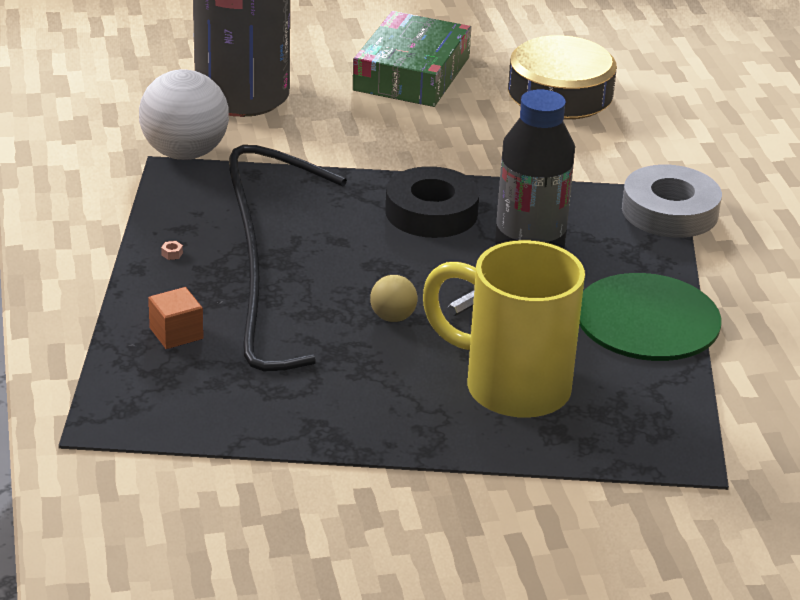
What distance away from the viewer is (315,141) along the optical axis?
1.47 m

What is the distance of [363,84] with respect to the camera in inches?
60.36

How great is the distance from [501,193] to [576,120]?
20.8cm

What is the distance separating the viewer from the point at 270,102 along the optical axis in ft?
4.90

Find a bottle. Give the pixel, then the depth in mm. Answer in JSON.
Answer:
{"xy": [536, 173], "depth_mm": 1302}

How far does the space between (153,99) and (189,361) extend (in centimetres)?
25.6

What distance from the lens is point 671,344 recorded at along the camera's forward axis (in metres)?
1.26

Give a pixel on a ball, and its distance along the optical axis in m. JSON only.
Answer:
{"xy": [183, 114], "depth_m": 1.392}

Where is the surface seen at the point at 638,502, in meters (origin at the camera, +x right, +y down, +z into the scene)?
(0.141, 0.120, 1.136)

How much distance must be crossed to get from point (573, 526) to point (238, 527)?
194mm

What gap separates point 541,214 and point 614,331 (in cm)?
10.5

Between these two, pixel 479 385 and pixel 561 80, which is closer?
pixel 479 385

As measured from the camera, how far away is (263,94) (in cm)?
148.6

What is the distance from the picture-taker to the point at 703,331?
127.3 cm

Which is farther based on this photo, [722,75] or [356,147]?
[722,75]

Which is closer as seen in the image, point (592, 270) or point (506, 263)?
point (506, 263)

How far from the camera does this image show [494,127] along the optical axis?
1.50 meters

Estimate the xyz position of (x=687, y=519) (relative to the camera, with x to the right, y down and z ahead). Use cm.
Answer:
(16.9, 12.9, 112.5)

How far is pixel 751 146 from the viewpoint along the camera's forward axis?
1.49 m
